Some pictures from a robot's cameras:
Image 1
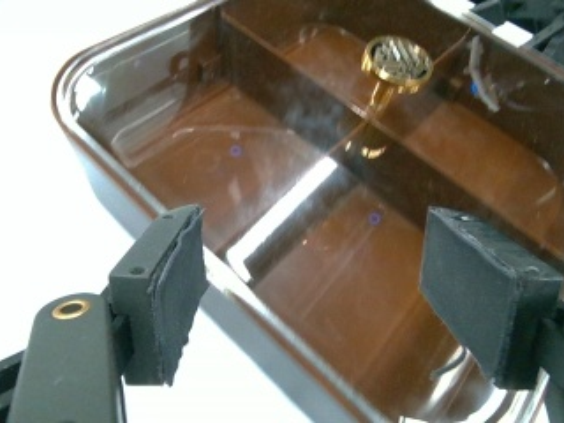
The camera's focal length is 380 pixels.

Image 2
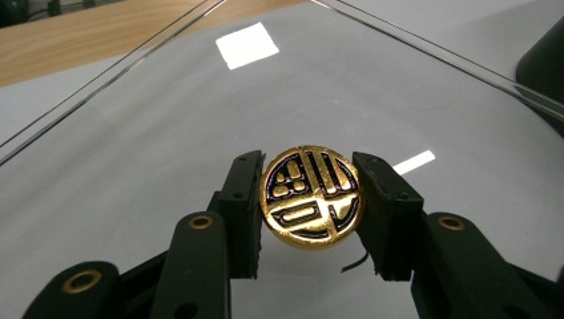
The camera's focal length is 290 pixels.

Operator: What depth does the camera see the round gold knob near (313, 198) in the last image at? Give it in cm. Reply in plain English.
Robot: 8.9cm or so.
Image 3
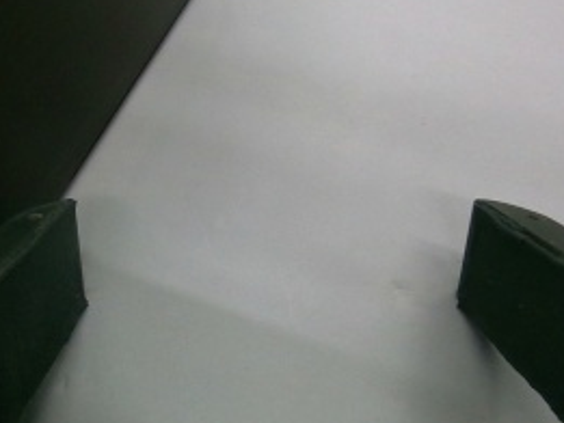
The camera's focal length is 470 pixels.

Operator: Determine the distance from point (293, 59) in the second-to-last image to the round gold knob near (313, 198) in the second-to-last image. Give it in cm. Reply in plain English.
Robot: ~13.7cm
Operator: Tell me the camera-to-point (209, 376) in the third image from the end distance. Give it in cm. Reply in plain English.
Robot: Roughly 18.3cm from the viewpoint.
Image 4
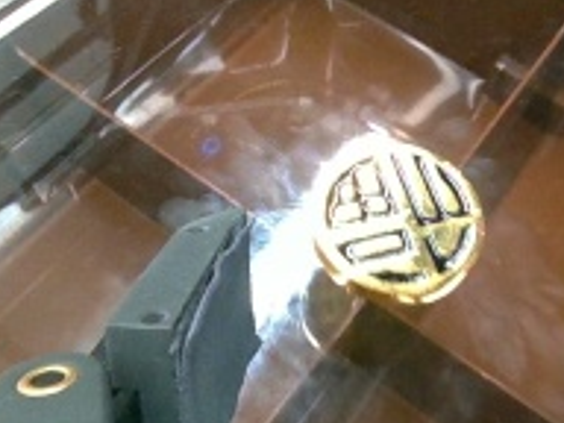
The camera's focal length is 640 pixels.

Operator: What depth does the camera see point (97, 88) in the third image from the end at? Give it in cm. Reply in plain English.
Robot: Close to 18.5cm.
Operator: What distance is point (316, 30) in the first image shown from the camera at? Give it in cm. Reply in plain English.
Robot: Approximately 33.1cm.
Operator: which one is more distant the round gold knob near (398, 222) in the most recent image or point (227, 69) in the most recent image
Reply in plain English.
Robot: Point (227, 69) in the most recent image, I'd say.
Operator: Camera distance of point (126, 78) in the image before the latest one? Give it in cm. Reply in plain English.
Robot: 15.5cm, roughly.
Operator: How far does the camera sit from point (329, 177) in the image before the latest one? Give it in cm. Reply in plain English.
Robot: 14.9cm, roughly.
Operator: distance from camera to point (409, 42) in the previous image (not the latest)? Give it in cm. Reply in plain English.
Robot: I'd estimate 17.6cm.
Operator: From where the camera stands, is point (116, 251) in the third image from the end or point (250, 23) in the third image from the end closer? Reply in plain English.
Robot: Looks like point (116, 251) in the third image from the end.
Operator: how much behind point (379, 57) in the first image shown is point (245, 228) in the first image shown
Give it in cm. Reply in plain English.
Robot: Roughly 4.3cm farther from the camera.
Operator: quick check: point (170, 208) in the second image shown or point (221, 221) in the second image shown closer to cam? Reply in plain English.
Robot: Going with point (221, 221) in the second image shown.
